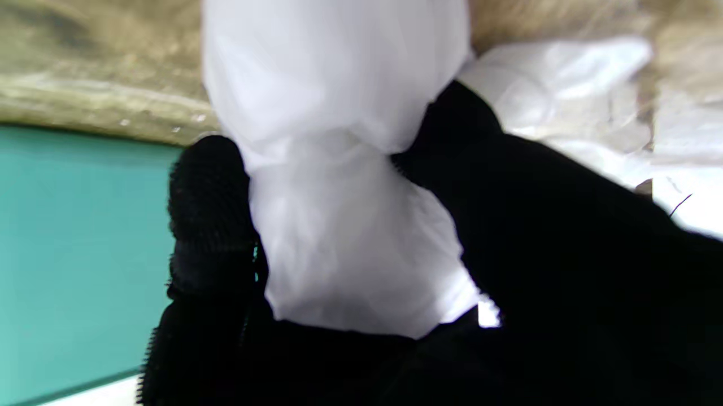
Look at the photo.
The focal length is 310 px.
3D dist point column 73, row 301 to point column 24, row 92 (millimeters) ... 118
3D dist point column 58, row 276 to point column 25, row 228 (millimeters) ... 30
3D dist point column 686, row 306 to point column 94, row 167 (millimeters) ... 246
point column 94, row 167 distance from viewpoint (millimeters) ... 180
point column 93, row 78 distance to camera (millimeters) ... 102
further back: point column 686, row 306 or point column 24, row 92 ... point column 24, row 92
